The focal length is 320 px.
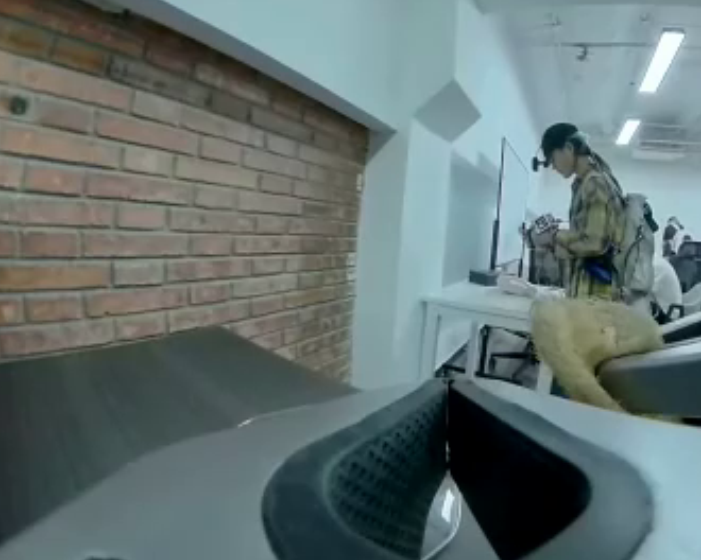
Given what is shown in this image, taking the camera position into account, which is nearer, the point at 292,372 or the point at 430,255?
the point at 292,372

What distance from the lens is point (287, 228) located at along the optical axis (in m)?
1.016

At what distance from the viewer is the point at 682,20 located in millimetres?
1130

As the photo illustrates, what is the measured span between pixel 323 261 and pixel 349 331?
34.3cm

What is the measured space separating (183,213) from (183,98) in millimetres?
266

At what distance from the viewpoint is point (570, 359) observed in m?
0.124

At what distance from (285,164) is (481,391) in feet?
3.177

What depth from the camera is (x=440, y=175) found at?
1.376 metres

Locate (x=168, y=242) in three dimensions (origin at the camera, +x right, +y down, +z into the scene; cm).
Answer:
(-42.6, -7.4, 74.4)

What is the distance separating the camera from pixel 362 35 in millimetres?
870

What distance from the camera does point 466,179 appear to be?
69.20 inches

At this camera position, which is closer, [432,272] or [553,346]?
[553,346]

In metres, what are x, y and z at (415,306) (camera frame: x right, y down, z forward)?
(0.268, 0.117, 1.350)

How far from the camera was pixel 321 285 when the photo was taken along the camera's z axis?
1186mm

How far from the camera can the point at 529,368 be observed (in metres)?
2.277

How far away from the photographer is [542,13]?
1776 millimetres

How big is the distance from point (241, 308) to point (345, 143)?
673 mm

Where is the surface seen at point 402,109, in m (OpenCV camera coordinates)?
(0.175, -0.652, 1.105)

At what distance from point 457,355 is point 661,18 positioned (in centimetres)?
342.2

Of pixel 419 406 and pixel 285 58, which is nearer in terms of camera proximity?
pixel 419 406

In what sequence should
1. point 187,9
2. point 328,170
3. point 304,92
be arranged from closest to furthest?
1. point 187,9
2. point 304,92
3. point 328,170

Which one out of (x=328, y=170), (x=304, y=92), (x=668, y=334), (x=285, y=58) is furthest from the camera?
(x=328, y=170)

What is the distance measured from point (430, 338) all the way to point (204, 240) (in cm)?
98.0
